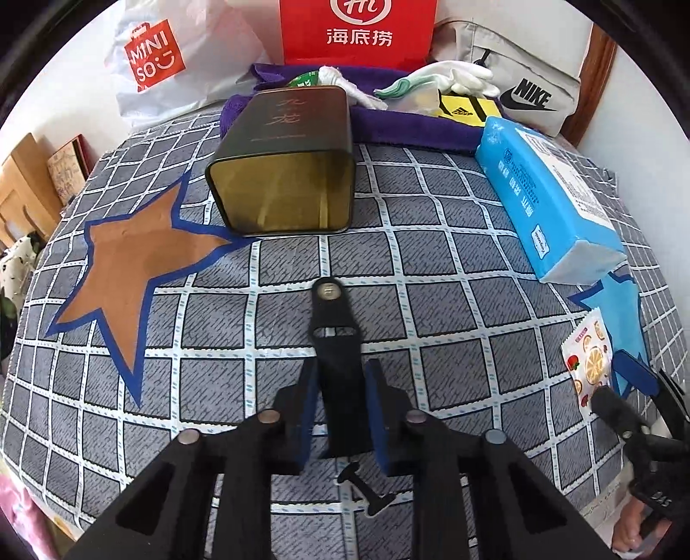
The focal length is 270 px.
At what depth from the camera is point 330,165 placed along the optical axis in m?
0.120

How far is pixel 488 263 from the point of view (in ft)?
0.527

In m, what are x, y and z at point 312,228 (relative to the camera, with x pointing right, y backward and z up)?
(-0.018, -0.163, 0.045)

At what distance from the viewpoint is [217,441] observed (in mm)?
69

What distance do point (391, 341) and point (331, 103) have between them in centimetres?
15.8

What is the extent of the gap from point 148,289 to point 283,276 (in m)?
0.093

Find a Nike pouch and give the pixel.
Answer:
[525,94]

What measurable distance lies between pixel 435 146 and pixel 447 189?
6.0cm

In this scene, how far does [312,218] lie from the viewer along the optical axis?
155 millimetres

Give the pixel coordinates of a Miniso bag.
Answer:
[155, 56]

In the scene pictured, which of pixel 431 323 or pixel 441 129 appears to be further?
pixel 441 129

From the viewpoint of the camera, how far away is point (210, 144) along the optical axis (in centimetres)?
22.0

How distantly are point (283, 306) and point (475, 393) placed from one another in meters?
0.114

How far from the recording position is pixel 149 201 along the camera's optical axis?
0.180 metres

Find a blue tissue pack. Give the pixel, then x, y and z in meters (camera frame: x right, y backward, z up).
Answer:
(543, 194), at (0.143, -0.135, 0.074)

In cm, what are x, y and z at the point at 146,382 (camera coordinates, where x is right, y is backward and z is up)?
(-10.9, -11.4, -4.7)

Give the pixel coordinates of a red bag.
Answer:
[357,30]

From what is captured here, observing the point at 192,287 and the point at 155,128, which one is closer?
the point at 192,287

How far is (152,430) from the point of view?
10.3 centimetres

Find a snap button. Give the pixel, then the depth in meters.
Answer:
(329,290), 0.144 meters

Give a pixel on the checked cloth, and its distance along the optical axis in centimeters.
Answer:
(431,275), 15.4 centimeters

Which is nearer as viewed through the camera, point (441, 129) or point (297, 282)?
point (297, 282)

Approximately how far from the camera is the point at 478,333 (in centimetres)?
13.7
